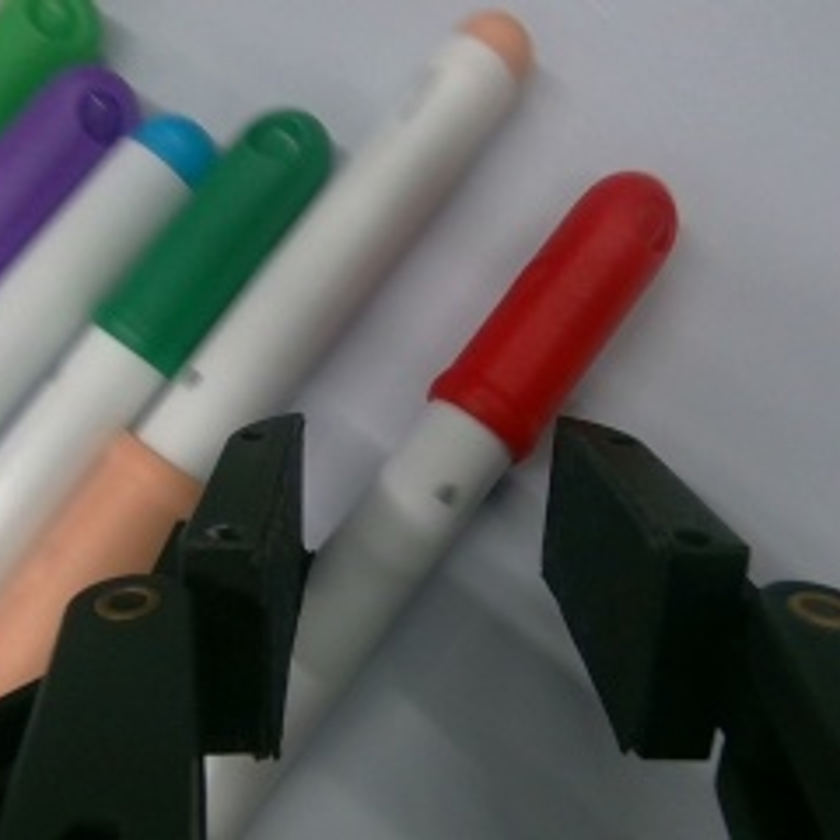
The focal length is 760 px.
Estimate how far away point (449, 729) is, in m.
0.114
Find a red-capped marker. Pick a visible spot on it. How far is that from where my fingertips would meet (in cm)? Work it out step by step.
Where the fingertips would meet: pixel (413, 465), depth ≈ 11.2 cm
Red-capped marker: pixel (516, 372), depth ≈ 11.2 cm
Forward = object depth - fingertip depth = 11.2 - 11.2 = 0.0 cm
Right of the fingertips ≈ 1.5 cm
Down from the fingertips ≈ -1.4 cm
Distance = √(forward² + right² + down²) = √(0.0² + 1.5² + (-1.4)²) = 2.1 cm
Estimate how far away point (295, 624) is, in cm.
10.4
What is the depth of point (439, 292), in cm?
12.8
